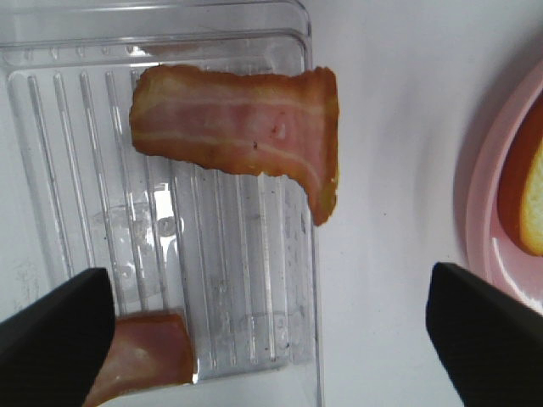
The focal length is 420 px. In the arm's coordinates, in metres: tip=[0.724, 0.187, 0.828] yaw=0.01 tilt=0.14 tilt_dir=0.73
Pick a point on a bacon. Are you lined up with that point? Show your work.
Bacon: pixel (149, 355)
Where the gripper would land: (246, 194)
Offset right in the image ~ -0.051 m
Offset up in the image ~ -0.084 m
Image right, in the arm's axes = (cos(yaw), sin(yaw)) = (cos(0.01), sin(0.01)) = (1.000, 0.010)
Image up, in the arm's axes = (-sin(yaw), cos(yaw)) = (-0.010, 1.000)
Move = offset right * image right + offset up * image up = -0.051 * (1.000, 0.010) + (-0.084) * (-0.010, 1.000) = (-0.050, -0.085) m
Goal = tip + move = (0.724, 0.187) + (-0.050, -0.085) = (0.674, 0.102) m
Distance to move = sqrt((-0.050)**2 + (-0.085)**2) = 0.099 m
Lined up (within 0.02 m)? 0.099 >= 0.02, so no
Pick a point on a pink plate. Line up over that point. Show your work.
Pink plate: pixel (496, 260)
Where the gripper would land: (246, 194)
Offset right in the image ~ 0.140 m
Offset up in the image ~ -0.039 m
Image right, in the arm's axes = (cos(yaw), sin(yaw)) = (cos(0.01), sin(0.01)) = (1.000, 0.010)
Image up, in the arm's axes = (-sin(yaw), cos(yaw)) = (-0.010, 1.000)
Move = offset right * image right + offset up * image up = 0.140 * (1.000, 0.010) + (-0.039) * (-0.010, 1.000) = (0.140, -0.038) m
Goal = tip + move = (0.724, 0.187) + (0.140, -0.038) = (0.864, 0.149) m
Distance to move = sqrt(0.140**2 + (-0.038)**2) = 0.145 m
Lined up already (within 0.02 m)? 0.145 >= 0.02, so no
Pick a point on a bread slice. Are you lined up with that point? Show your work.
Bread slice: pixel (521, 181)
Where the gripper would land: (246, 194)
Offset right in the image ~ 0.137 m
Offset up in the image ~ 0.010 m
Image right, in the arm's axes = (cos(yaw), sin(yaw)) = (cos(0.01), sin(0.01)) = (1.000, 0.010)
Image up, in the arm's axes = (-sin(yaw), cos(yaw)) = (-0.010, 1.000)
Move = offset right * image right + offset up * image up = 0.137 * (1.000, 0.010) + 0.010 * (-0.010, 1.000) = (0.137, 0.011) m
Goal = tip + move = (0.724, 0.187) + (0.137, 0.011) = (0.861, 0.198) m
Distance to move = sqrt(0.137**2 + 0.011**2) = 0.137 m
Lined up (within 0.02 m)? 0.137 >= 0.02, so no
